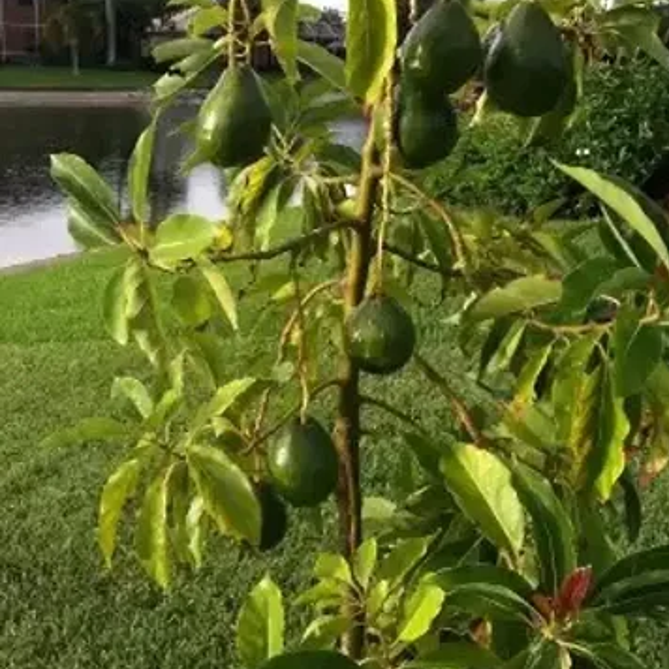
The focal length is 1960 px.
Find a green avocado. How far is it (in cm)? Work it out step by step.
Location: (527, 64)
Endpoints: (523, 115), (532, 2)
Apparent span = sqrt((532 - 523)^2 + (115 - 2)^2) = 113 px
Physical span ≈ 12.4 cm
Depth = focal length * physical span / apparent span = 1960 * 12.4 / 113 = 215.1 cm
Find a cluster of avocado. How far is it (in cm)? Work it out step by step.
Location: (435, 81)
Endpoints: (416, 168), (451, 0)
Apparent span = sqrt((451 - 416)^2 + (168 - 0)^2) = 172 px
Physical span ≈ 18.6 cm
Depth = focal length * physical span / apparent span = 1960 * 18.6 / 172 = 212.0 cm
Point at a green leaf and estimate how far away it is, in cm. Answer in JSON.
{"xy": [369, 29], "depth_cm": 213.7}
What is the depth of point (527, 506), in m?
2.170
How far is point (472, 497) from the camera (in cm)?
217.0
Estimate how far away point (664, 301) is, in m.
2.132
